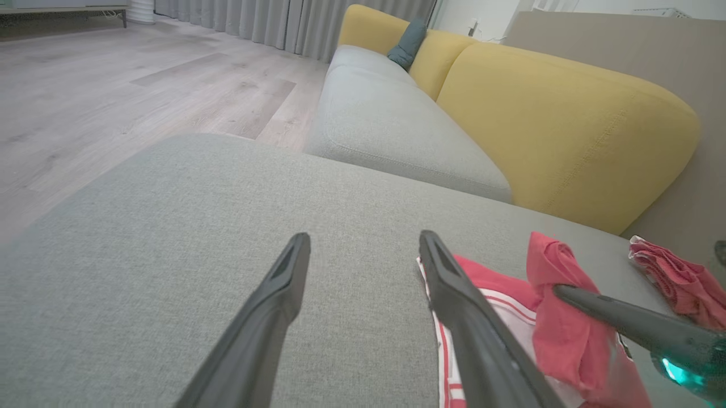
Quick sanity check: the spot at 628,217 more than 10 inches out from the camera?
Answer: yes
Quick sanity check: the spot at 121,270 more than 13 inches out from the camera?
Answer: no
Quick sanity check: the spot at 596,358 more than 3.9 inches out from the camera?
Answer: yes
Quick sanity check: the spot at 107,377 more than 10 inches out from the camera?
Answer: no
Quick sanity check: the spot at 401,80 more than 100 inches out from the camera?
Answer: no
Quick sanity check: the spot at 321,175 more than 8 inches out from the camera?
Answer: yes
